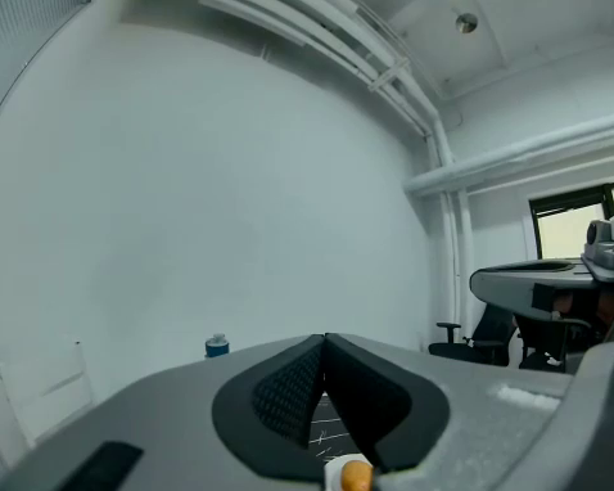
[request] Which of the two, the point at (281,113) or the point at (411,328), is further from the camera?
[reply] the point at (411,328)
[request] Which is closer to the camera if you compare the point at (451,248) and the point at (165,232)?
[reply] the point at (165,232)
[request] How far away does the point at (312,112) sit from the point where this was shot? A rough figure will do.
[reply] 4ft
